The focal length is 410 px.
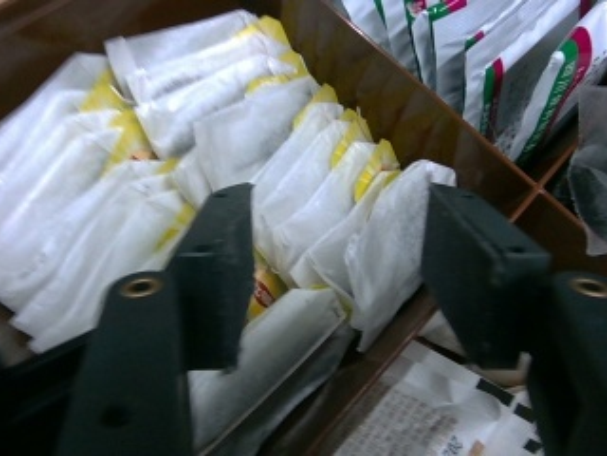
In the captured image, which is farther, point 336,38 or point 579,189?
point 336,38

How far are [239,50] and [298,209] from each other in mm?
62

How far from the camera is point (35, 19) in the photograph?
11.0cm

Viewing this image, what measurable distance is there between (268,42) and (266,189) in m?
0.058

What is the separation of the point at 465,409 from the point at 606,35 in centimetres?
10.9

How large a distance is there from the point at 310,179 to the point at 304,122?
0.021m

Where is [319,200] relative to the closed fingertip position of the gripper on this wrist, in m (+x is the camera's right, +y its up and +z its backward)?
(-0.007, 0.010, -0.013)

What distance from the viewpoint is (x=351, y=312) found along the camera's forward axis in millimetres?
118

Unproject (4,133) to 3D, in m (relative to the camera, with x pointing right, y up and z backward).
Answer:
(-0.082, 0.026, -0.114)

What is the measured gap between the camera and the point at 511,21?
11.6cm

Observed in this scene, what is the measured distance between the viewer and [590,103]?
0.110 meters

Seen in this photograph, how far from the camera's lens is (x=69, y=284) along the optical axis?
109mm

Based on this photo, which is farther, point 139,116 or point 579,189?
point 139,116

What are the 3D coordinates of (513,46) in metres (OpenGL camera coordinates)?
(0.061, 0.052, -0.117)

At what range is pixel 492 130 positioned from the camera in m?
0.132

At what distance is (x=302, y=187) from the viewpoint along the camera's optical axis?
12.5 centimetres

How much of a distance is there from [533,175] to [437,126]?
0.107 ft

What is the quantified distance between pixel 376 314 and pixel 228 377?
0.041 m

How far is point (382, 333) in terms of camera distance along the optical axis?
112 millimetres

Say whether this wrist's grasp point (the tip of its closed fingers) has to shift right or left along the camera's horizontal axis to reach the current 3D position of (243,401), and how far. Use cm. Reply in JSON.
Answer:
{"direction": "left", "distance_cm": 2.7}

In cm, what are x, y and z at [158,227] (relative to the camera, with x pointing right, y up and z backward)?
(-4.2, 0.0, -12.0)

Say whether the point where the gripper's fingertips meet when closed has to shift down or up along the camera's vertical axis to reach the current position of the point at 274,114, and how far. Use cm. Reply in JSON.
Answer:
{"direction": "up", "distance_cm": 3.8}

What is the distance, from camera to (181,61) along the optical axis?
5.37 inches

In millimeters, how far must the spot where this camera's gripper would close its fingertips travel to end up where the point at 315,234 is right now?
13
